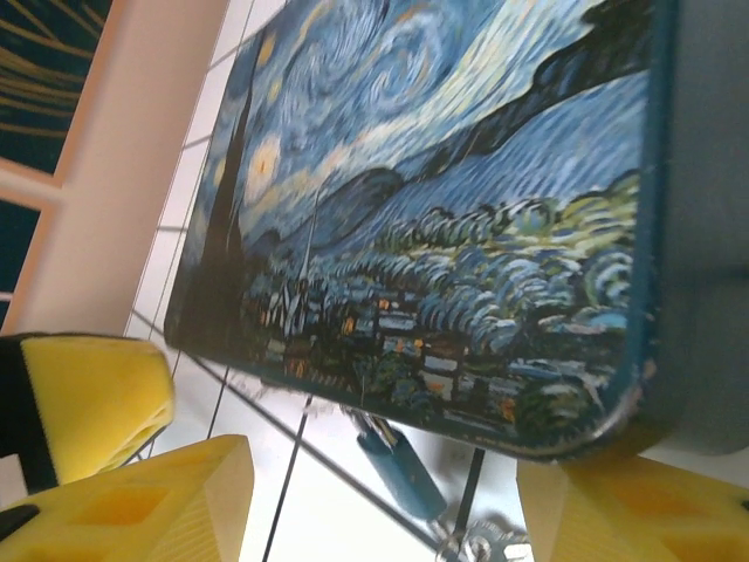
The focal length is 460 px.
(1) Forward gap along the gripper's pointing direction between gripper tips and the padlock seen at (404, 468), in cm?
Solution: 2.8
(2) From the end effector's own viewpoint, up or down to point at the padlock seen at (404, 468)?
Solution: down
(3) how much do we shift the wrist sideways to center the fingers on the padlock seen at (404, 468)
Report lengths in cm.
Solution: right 0.7
